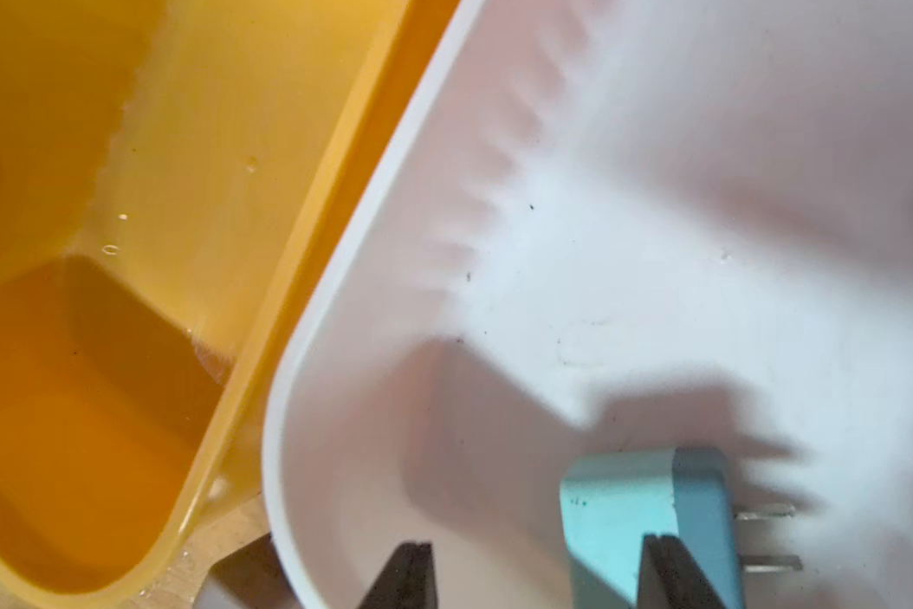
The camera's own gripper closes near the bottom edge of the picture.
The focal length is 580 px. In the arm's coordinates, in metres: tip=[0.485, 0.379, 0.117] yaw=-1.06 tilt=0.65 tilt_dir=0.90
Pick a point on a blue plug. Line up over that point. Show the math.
Blue plug: pixel (618, 512)
Where the gripper would land: (609, 472)
Error right in the image ≈ 0.003 m
Error up in the image ≈ -0.009 m
Image right, in the arm's axes = (cos(yaw), sin(yaw)) = (cos(-1.06), sin(-1.06)) = (0.489, -0.872)
Image up, in the arm's axes = (-sin(yaw), cos(yaw)) = (0.872, 0.489)
Move = error right × image right + error up × image up = 0.003 × (0.489, -0.872) + (-0.009) × (0.872, 0.489) = (-0.006, -0.007) m
Goal = tip + move = (0.485, 0.379) + (-0.006, -0.007) = (0.479, 0.372) m
Distance to move = √((-0.006)² + (-0.007)²) = 0.009 m
Lined up before the move (within 0.02 m)? 0.009 < 0.02, so yes
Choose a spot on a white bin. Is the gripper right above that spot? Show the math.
White bin: pixel (893, 48)
Where the gripper would land: (609, 472)
Error right in the image ≈ 0.081 m
Error up in the image ≈ 0.112 m
Image right, in the arm's axes = (cos(yaw), sin(yaw)) = (cos(-1.06), sin(-1.06)) = (0.489, -0.872)
Image up, in the arm's axes = (-sin(yaw), cos(yaw)) = (0.872, 0.489)
Move = error right × image right + error up × image up = 0.081 × (0.489, -0.872) + 0.112 × (0.872, 0.489) = (0.137, -0.016) m
Goal = tip + move = (0.485, 0.379) + (0.137, -0.016) = (0.622, 0.363) m
Distance to move = √(0.137² + (-0.016)²) = 0.138 m
Lined up (within 0.02 m)? 0.138 ≥ 0.02, so no
